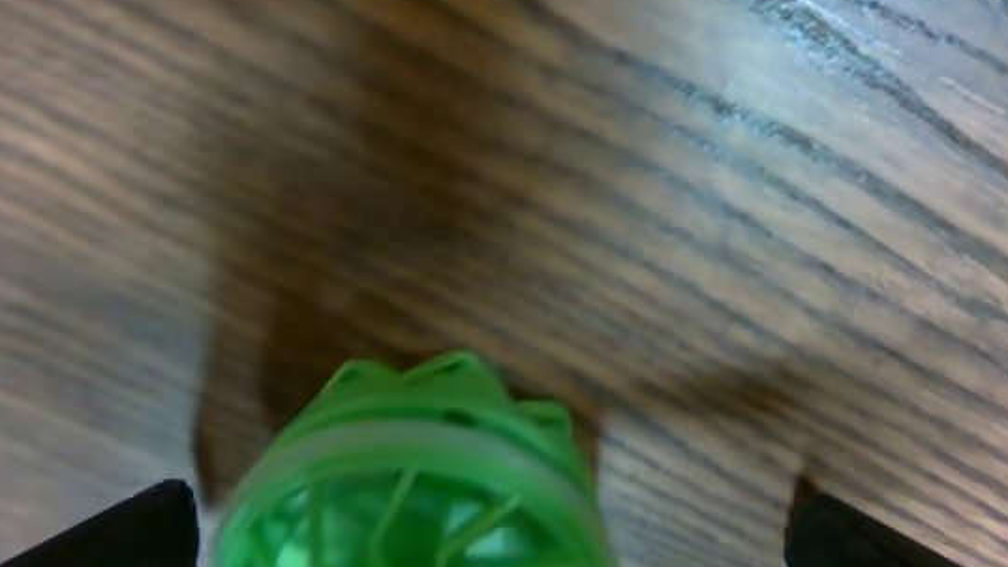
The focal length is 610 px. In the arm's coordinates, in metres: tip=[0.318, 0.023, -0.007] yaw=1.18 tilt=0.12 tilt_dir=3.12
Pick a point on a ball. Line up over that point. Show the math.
Ball: pixel (415, 502)
Going straight down, the gripper lands at: (489, 512)
Gap right in the image ≈ -0.008 m
Gap up in the image ≈ 0.017 m
Image right, in the arm's axes = (cos(yaw), sin(yaw)) = (cos(1.18), sin(1.18)) = (0.381, 0.925)
Image up, in the arm's axes = (-sin(yaw), cos(yaw)) = (-0.925, 0.381)
Move = gap right × image right + gap up × image up = -0.008 × (0.381, 0.925) + 0.017 × (-0.925, 0.381) = (-0.019, -0.001) m
New position = tip + move = (0.318, 0.023) + (-0.019, -0.001) = (0.299, 0.022) m
Length of the move = √((-0.019)² + (-0.001)²) = 0.019 m
Lined up already (within 0.02 m)? 0.019 < 0.02, so yes
